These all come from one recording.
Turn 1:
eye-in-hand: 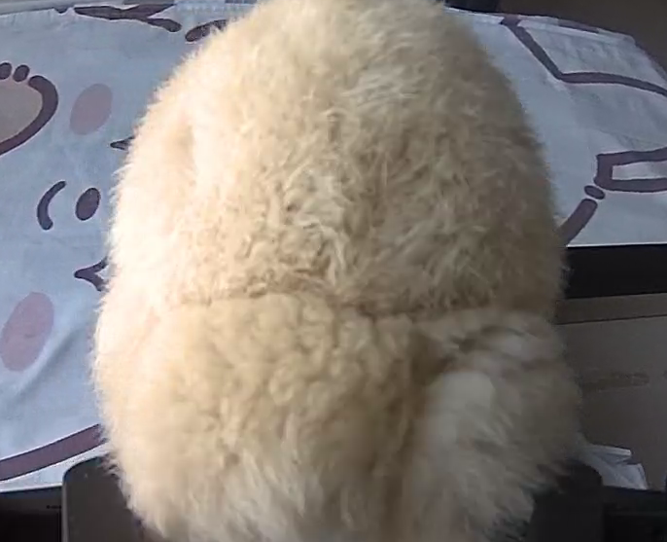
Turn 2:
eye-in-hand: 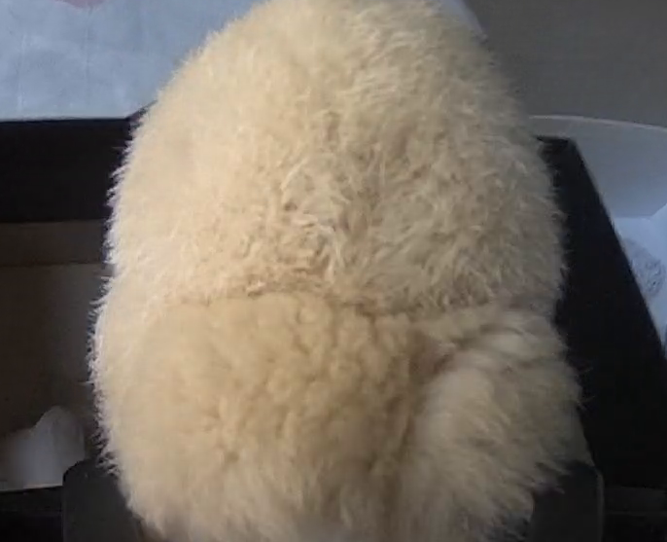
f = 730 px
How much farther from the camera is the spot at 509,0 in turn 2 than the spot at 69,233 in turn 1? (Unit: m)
0.325
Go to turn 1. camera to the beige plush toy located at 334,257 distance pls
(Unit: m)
0.092
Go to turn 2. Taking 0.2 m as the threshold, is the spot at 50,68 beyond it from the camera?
yep
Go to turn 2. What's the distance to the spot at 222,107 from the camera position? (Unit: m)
0.100
